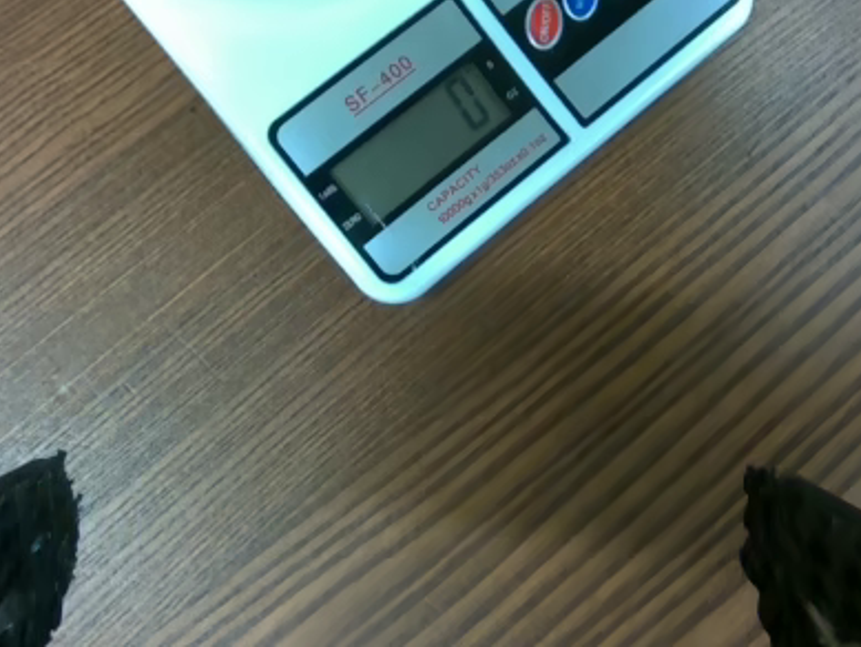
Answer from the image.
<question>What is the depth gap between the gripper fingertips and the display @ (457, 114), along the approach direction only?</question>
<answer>about 5.1 inches</answer>
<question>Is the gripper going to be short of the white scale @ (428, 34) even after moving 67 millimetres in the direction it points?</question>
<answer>yep</answer>
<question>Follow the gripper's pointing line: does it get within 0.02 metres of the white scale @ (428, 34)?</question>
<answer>nope</answer>
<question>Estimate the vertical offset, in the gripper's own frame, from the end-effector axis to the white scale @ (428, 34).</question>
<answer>up by 1.5 inches</answer>
